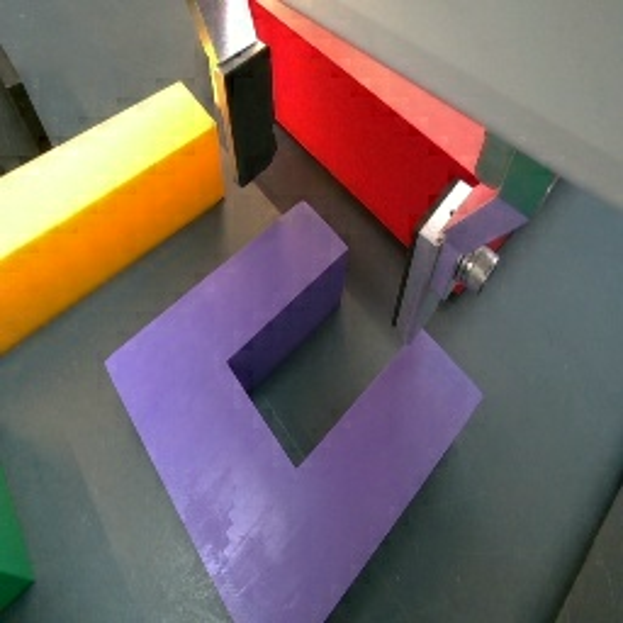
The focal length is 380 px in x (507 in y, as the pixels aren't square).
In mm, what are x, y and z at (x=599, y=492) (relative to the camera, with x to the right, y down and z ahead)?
(119, 55, 152)

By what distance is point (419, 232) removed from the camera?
0.12m

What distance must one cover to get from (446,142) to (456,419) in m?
0.09

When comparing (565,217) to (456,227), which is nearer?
(456,227)

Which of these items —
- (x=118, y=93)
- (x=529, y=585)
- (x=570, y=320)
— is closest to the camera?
(x=529, y=585)

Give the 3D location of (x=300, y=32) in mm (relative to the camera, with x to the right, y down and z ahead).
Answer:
(-2, -108, 196)

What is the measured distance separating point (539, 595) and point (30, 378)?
8.57 inches

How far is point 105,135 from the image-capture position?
184mm

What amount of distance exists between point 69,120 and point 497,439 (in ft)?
0.94

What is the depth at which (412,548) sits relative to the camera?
142mm

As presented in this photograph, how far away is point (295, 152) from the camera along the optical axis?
0.780ft

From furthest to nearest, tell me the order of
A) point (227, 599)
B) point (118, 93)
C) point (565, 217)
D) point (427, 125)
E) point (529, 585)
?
point (118, 93)
point (565, 217)
point (427, 125)
point (529, 585)
point (227, 599)

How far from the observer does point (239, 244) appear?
0.671 feet

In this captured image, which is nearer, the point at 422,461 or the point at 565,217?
the point at 422,461

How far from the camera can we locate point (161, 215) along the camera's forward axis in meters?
0.20

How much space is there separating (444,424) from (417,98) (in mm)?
111

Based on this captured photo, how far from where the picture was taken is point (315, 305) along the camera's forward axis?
0.558 feet

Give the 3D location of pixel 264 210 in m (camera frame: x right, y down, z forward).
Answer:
(-0.023, -0.043, 0.215)

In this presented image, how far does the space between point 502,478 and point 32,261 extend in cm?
20.9

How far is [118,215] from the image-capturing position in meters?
0.18

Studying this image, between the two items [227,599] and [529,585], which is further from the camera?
[529,585]

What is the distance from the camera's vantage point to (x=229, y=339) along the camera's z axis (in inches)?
5.70

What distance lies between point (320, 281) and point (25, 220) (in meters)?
0.13
